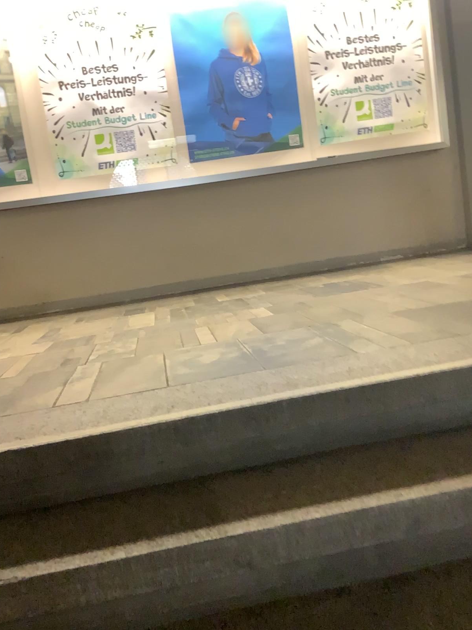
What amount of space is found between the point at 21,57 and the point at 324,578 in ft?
13.3

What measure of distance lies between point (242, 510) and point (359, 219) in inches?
146

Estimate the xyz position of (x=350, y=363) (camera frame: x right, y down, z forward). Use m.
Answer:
(0.31, 0.13, 1.69)

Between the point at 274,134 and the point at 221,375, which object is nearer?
the point at 221,375

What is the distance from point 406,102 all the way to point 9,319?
3254mm

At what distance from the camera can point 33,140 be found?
14.0ft

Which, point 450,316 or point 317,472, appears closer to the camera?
point 317,472

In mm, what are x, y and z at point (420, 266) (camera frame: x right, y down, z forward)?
(1165, -305, 3931)

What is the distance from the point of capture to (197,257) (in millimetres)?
4568

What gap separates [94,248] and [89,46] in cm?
138

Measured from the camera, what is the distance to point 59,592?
1.18 m

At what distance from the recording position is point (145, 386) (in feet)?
5.85

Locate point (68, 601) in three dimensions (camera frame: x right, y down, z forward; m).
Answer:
(-0.32, 0.54, 1.19)

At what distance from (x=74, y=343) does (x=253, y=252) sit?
2.05m

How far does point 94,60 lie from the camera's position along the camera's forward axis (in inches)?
168

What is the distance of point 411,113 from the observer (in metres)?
4.59

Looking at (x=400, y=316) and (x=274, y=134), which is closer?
(x=400, y=316)

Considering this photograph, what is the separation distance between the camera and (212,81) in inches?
173

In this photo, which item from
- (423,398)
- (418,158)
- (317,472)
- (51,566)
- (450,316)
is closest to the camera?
(51,566)

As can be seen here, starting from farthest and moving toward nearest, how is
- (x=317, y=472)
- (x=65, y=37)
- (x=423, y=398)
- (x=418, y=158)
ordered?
1. (x=418, y=158)
2. (x=65, y=37)
3. (x=423, y=398)
4. (x=317, y=472)

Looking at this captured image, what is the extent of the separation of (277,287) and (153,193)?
1121 millimetres

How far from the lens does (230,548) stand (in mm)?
1209

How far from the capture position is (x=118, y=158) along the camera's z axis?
14.3 ft
